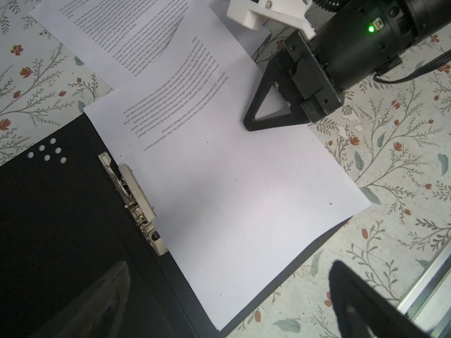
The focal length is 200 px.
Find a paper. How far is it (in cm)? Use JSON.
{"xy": [247, 193], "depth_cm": 25.0}
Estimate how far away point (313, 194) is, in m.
0.251
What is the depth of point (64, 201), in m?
0.246
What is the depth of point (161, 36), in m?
0.304
